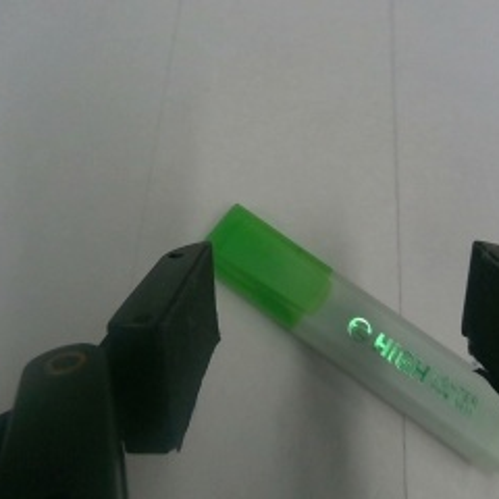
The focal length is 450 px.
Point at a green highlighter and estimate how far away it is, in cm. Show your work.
Location: (360, 348)
Opposite edges: (349, 371), (392, 312)
Span in pixels = √((392 - 349)² + (371 - 312)²) = 73 px
Physical span ≈ 2.3 cm
Distance = focal length · physical span / span in pixels = 450 · 2.3 / 73 = 14.2 cm
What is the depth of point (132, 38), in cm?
17.8
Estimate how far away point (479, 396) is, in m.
0.139
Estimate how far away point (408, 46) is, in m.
0.198
